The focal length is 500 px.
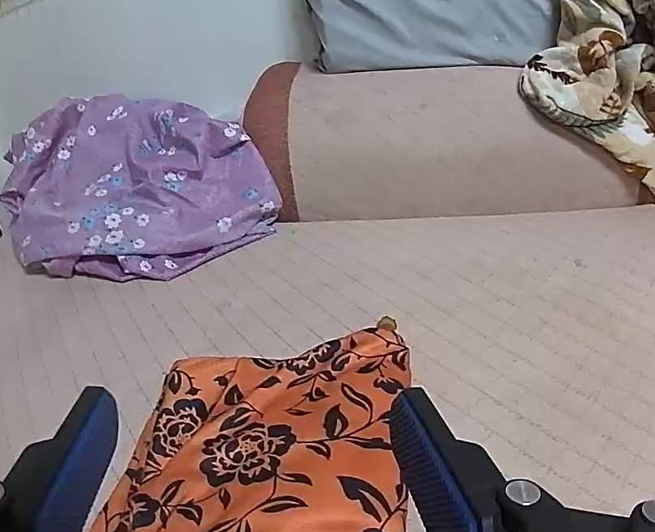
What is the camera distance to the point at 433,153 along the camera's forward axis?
0.772 meters

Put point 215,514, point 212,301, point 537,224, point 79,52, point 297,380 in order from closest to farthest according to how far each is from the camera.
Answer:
point 215,514 < point 297,380 < point 212,301 < point 537,224 < point 79,52

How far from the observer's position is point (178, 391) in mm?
424

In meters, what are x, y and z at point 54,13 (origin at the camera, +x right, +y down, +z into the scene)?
(-0.631, -0.613, 0.944)

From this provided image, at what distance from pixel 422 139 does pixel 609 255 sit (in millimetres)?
345

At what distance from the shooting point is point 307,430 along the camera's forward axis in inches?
15.35

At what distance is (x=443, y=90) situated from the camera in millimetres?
788

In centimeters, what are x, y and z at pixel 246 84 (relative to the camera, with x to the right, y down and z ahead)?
(-17.0, -39.8, 102.6)

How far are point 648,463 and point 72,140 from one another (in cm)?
104.6

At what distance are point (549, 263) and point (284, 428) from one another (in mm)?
444

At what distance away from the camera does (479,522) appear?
0.246 ft

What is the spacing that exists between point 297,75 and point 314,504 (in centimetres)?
76.9

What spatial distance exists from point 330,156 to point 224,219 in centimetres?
20.1

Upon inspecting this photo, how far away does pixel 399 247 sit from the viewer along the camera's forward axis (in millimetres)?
726

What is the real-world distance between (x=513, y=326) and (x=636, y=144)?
1.416ft

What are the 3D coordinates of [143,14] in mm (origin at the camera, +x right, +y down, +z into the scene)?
(-392, -563, 948)

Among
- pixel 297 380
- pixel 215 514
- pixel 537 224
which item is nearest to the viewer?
pixel 215 514

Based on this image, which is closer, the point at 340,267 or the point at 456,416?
the point at 456,416

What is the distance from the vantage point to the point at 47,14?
94.4cm

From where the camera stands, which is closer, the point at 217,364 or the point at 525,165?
the point at 217,364

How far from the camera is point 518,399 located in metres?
0.457

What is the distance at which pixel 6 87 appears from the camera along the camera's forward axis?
1.055 meters
